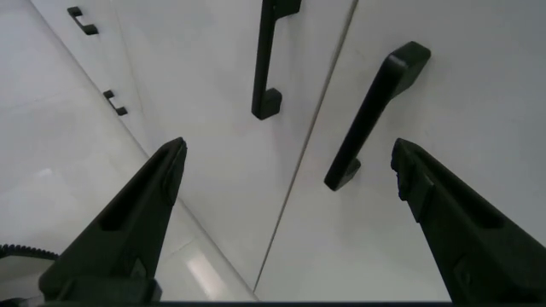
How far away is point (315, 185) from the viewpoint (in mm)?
226

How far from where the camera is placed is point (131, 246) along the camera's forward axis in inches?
2.99

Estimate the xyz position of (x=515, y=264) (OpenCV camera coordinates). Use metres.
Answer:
(0.057, 0.025, 0.064)

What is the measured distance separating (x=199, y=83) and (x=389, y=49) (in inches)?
9.33

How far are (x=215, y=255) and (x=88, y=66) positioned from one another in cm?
72.8

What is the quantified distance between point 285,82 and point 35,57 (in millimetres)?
1371

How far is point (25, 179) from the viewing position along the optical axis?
0.811 meters

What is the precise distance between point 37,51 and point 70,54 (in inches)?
5.28

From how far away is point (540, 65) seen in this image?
91 mm

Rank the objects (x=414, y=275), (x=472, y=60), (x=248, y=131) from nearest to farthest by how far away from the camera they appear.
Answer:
1. (x=472, y=60)
2. (x=414, y=275)
3. (x=248, y=131)

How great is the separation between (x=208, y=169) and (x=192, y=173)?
0.100 metres

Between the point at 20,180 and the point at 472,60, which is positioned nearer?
the point at 472,60

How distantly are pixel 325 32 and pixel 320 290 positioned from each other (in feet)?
0.875

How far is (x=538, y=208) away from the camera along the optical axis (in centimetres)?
11.0

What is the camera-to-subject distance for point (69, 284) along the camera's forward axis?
0.061 meters

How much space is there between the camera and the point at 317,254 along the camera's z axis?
27.5 cm

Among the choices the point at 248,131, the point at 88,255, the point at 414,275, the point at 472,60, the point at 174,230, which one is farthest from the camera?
the point at 174,230

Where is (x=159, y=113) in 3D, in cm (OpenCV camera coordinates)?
(-20.6, -7.7, 51.8)

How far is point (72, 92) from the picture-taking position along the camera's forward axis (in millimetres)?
1016

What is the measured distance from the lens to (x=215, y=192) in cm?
45.9

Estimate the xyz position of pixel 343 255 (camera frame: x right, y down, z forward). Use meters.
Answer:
(0.063, 0.086, 0.239)

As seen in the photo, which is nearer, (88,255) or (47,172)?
(88,255)

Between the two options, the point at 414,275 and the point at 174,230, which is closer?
the point at 414,275
